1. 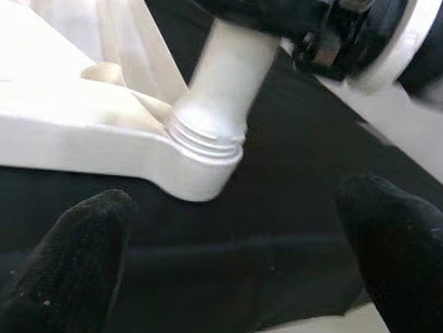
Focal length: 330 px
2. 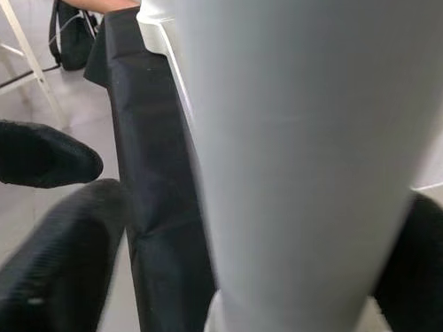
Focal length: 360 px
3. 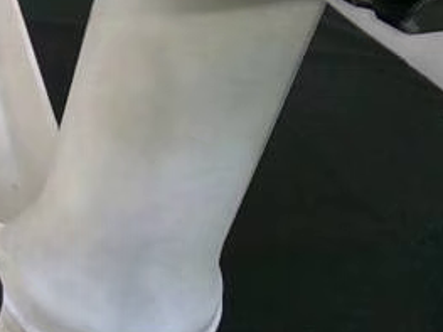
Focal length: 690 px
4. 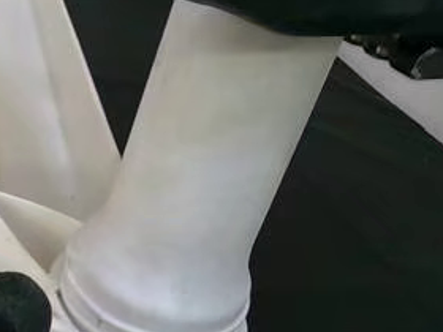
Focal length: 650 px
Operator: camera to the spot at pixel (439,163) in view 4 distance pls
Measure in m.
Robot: 0.583 m
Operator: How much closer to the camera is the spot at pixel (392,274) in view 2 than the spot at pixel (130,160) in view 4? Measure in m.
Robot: 0.091 m
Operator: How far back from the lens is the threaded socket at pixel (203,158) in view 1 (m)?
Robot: 0.215 m
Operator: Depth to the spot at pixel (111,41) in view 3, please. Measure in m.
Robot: 0.126 m
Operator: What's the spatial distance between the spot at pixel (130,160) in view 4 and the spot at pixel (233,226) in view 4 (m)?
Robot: 0.031 m
